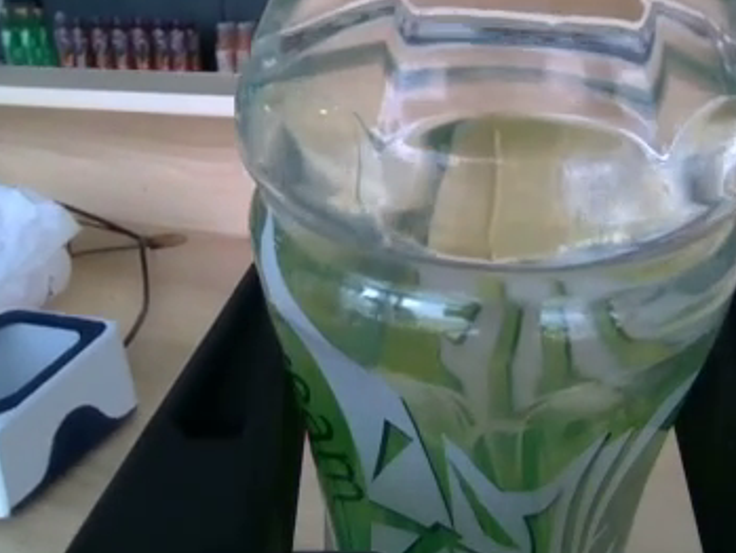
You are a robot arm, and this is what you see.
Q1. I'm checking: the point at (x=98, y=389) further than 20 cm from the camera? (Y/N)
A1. Y.

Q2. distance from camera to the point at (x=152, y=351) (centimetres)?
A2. Looks like 53.5 cm.

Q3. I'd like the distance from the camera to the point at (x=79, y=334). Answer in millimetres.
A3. Looks like 438 mm.

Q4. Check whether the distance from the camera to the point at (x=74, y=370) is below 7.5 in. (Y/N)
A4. N.

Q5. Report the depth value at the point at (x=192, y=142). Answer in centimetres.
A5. Approximately 73.8 cm.

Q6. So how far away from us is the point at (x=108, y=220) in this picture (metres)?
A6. 0.785 m or so.

